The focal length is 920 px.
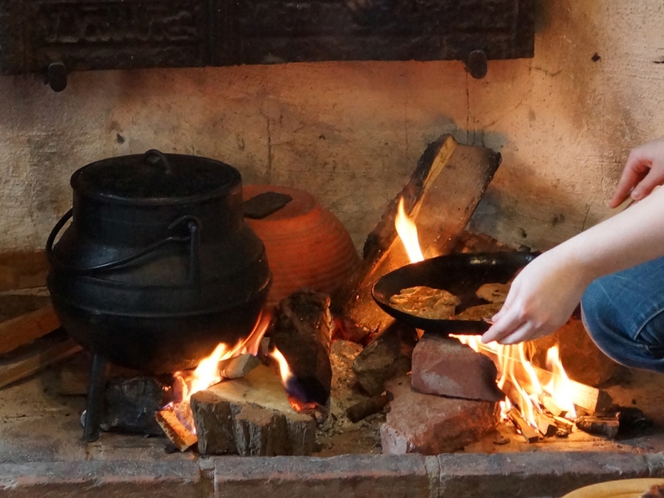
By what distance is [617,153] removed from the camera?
3028 millimetres

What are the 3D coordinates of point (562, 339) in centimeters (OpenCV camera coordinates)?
(66, 26, 266)

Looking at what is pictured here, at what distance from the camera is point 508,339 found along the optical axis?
5.50 feet

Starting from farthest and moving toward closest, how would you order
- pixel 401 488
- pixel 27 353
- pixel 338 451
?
pixel 27 353, pixel 338 451, pixel 401 488

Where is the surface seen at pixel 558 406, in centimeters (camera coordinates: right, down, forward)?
(61, 43, 250)

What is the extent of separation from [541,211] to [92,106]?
5.09 ft

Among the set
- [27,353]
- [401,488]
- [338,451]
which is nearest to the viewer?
[401,488]

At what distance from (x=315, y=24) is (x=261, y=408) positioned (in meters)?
1.21

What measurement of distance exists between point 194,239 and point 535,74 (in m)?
1.42

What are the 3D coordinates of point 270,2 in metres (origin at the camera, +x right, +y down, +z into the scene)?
(-0.18, -0.74, 2.79)

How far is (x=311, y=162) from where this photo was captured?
10.5ft

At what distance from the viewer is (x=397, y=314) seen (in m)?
2.49

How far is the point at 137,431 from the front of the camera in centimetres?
245

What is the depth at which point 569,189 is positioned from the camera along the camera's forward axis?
3.14 meters

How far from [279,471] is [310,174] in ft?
4.77

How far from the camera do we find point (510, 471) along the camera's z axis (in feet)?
6.59

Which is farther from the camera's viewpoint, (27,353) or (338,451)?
(27,353)

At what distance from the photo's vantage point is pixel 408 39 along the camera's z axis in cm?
287

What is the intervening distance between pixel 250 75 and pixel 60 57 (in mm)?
629

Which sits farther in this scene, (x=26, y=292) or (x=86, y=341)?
(x=26, y=292)

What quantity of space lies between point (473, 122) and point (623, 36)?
572 millimetres

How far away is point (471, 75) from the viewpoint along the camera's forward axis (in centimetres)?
310

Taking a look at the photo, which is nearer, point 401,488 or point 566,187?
point 401,488
